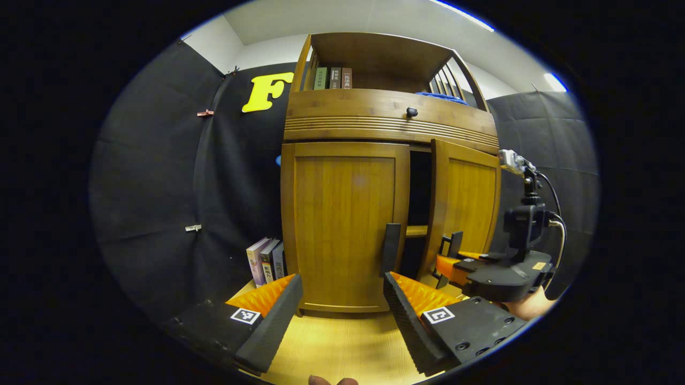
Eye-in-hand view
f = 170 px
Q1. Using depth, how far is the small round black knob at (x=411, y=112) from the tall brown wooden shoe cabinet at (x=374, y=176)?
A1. 6.9 inches or so.

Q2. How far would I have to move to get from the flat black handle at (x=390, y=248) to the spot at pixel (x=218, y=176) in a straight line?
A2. I get 35.1 inches.

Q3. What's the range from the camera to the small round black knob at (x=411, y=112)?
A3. About 11.6 inches.

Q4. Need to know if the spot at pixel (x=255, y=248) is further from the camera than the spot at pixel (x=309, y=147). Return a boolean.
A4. True

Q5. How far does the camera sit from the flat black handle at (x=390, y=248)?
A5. Its depth is about 12.9 inches.

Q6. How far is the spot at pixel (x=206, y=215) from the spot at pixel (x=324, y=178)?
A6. Close to 31.9 inches.

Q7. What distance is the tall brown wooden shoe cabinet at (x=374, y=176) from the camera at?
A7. About 13.0 inches from the camera.

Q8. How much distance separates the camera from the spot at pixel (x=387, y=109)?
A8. The camera is 12.0 inches from the spot at pixel (x=387, y=109).

